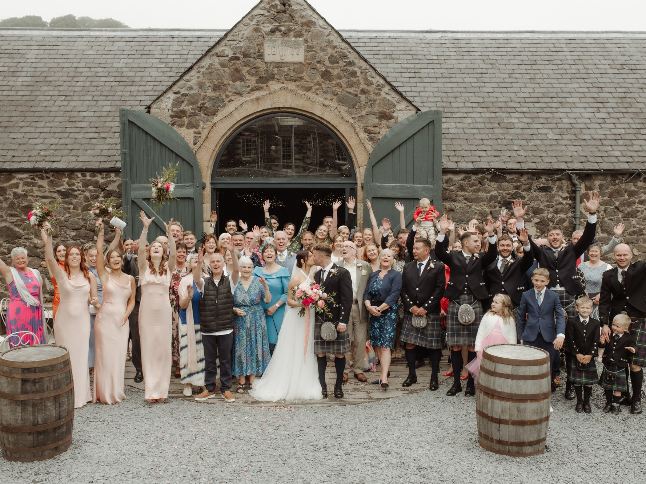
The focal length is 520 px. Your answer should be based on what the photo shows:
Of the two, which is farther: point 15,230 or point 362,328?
point 15,230

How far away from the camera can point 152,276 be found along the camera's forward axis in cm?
586

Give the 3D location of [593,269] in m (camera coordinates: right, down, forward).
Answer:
(3.56, 0.36, 6.87)

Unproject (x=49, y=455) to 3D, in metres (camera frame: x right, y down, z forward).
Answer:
(-2.33, 1.82, 4.45)

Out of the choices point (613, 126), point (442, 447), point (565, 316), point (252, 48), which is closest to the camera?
point (442, 447)

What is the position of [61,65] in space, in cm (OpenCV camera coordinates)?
(-573, -386, 1144)

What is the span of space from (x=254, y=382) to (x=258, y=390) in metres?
0.19

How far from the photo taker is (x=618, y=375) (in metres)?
5.55

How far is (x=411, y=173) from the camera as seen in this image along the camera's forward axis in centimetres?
873

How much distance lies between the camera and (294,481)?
4122 mm

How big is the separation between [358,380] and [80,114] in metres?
7.77

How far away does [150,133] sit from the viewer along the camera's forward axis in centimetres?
826

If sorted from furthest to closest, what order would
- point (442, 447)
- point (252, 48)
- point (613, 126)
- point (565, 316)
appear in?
point (613, 126)
point (252, 48)
point (565, 316)
point (442, 447)

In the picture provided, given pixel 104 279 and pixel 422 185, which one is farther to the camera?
pixel 422 185

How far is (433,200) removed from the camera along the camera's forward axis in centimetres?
865

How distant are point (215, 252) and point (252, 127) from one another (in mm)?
3483

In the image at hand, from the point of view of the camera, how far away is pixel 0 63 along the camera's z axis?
37.4 feet

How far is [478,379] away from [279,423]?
2.00 metres

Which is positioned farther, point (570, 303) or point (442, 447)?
point (570, 303)

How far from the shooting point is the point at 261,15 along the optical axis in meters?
8.47

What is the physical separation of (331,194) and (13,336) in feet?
30.9

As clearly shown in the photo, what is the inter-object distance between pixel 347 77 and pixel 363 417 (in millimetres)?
5571

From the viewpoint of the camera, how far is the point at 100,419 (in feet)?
17.7
